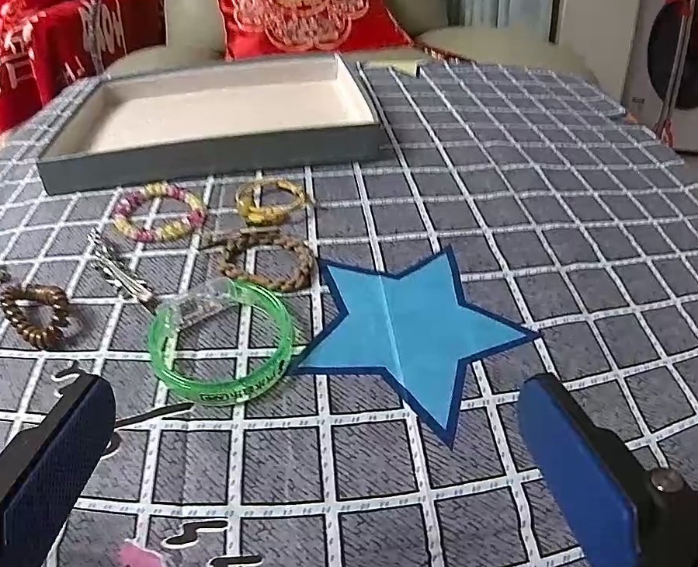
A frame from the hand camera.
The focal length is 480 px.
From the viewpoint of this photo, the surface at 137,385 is 220mm away.
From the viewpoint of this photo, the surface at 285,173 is 372mm away.
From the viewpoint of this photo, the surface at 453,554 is 163mm away.
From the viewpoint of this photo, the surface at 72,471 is 80mm away.
